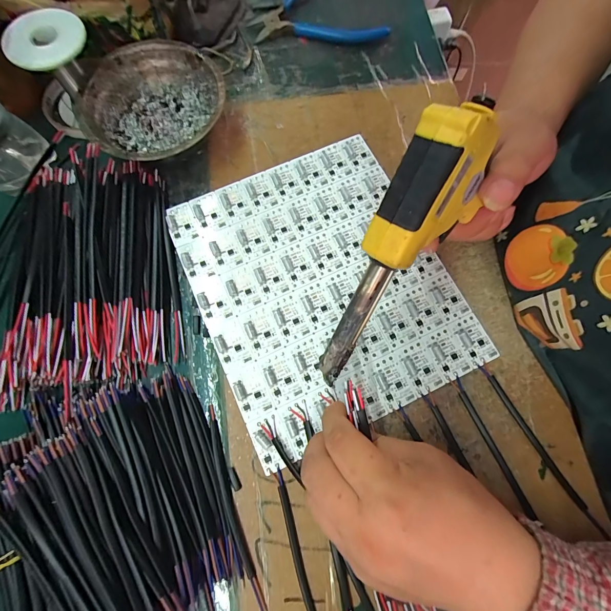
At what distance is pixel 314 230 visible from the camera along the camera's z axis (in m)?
0.28

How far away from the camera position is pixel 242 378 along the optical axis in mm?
244

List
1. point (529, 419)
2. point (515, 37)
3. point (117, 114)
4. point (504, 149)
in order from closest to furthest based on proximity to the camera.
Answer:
point (504, 149) → point (529, 419) → point (117, 114) → point (515, 37)

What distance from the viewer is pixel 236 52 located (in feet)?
1.10

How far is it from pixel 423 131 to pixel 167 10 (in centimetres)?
32.8

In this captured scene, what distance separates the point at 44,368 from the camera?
8.83 inches

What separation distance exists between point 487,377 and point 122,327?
288 millimetres

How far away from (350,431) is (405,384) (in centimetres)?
7.9

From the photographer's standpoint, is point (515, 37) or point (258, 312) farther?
point (515, 37)

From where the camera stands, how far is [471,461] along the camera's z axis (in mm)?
230

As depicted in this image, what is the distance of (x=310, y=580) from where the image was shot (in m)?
0.21

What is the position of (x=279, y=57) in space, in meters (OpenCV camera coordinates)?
(-0.028, -0.266, 0.333)

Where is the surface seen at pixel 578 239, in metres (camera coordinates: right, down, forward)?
(0.189, -0.046, 0.215)

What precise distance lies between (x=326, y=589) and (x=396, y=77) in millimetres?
453

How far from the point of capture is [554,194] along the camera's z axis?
0.24m

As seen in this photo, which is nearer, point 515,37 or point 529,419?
point 529,419

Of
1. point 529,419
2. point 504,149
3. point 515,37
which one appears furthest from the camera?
point 515,37

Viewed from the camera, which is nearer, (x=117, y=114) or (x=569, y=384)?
(x=569, y=384)

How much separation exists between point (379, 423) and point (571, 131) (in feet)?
0.89

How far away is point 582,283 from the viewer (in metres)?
0.20

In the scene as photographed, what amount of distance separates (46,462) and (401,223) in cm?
25.7

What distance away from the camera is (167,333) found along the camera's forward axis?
0.855 ft

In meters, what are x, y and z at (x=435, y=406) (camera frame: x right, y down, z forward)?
(0.100, 0.078, 0.240)
